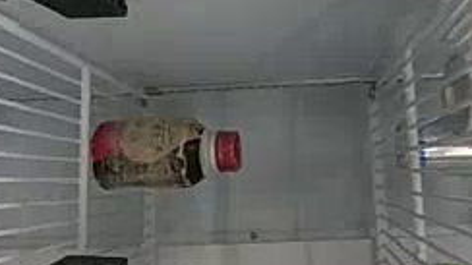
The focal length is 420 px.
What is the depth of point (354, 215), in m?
0.522
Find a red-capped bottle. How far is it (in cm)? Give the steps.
Location: (159, 151)
Edges: (91, 153), (240, 149)
Apparent size = √((240 − 91)² + (153 − 149)²) = 149 px
True size ≈ 13.0 cm
Depth = focal length × true size / apparent size = 420 × 13.0 / 149 = 36.6 cm
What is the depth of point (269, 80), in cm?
48.8
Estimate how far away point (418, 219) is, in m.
0.329
